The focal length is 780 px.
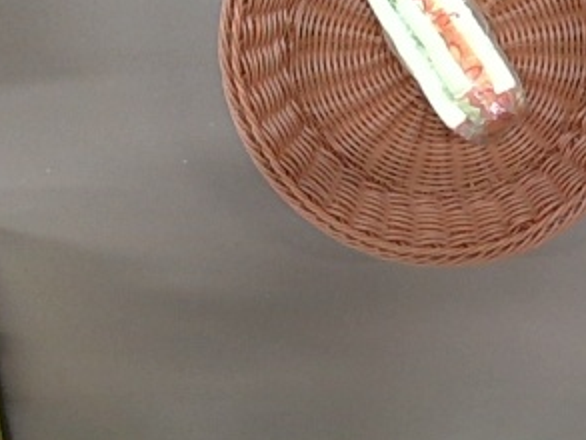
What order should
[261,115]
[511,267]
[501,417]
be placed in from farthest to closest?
[501,417], [511,267], [261,115]

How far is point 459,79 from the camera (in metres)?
0.43

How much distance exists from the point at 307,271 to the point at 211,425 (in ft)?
0.53

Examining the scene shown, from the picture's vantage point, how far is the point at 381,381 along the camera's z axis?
24.97 inches

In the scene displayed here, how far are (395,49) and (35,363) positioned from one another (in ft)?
1.31

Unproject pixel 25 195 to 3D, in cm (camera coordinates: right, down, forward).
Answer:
(-19.8, -1.9, 63.1)

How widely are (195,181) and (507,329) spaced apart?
0.27 metres

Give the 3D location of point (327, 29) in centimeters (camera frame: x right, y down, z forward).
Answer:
(2.5, -13.4, 54.7)

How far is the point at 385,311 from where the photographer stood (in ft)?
2.02

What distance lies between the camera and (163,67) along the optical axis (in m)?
0.58

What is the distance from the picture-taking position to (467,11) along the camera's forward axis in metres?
0.45

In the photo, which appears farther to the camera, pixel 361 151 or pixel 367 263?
pixel 367 263

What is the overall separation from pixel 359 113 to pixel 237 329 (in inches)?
7.99

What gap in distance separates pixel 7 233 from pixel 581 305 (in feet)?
1.48

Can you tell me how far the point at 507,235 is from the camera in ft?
1.74

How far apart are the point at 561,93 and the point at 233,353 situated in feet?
1.08

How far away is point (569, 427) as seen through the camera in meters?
0.62

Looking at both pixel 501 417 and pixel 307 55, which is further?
pixel 501 417

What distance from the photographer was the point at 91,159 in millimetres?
614

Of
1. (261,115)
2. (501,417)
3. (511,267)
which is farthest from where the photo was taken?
(501,417)

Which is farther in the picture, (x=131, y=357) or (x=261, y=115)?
(x=131, y=357)

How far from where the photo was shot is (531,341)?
603 mm

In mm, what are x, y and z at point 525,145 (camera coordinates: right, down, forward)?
(168, -55, 545)
